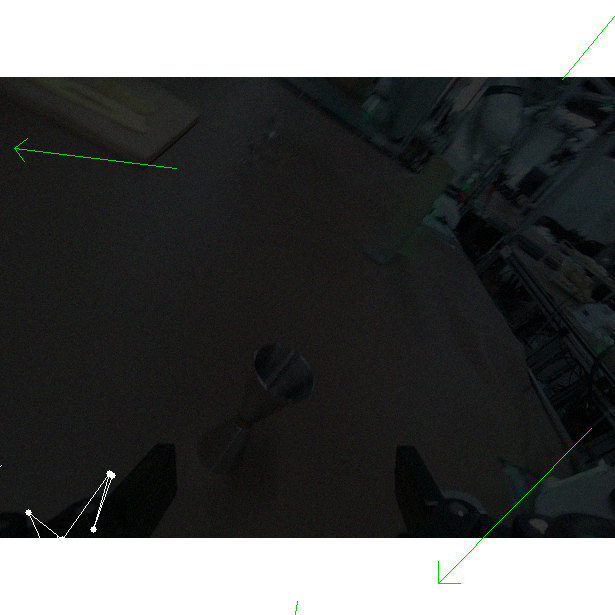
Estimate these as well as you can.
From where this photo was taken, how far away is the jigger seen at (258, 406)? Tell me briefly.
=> Maybe 0.26 metres.
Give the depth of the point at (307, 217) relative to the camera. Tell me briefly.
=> It's roughly 0.77 metres from the lens.
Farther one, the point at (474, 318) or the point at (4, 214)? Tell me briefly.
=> the point at (474, 318)
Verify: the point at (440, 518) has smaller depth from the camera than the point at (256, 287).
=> yes
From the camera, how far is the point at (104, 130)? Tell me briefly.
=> 0.54 metres, roughly.
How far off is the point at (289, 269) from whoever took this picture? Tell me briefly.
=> The point at (289, 269) sits about 0.58 metres away.
